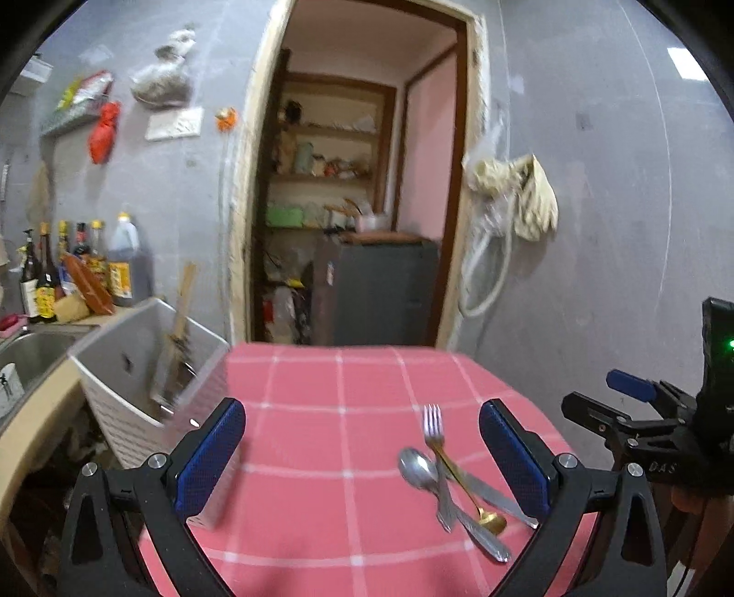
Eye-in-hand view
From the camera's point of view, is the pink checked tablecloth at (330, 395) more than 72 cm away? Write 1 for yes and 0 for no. 0
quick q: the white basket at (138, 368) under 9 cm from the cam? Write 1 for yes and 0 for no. 0
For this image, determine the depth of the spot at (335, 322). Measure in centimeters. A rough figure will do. 124 cm
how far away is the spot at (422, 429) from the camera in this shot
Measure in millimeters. 338 mm
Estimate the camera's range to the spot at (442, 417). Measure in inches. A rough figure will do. 14 in
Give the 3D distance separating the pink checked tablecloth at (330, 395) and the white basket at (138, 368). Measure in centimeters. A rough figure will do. 26 cm
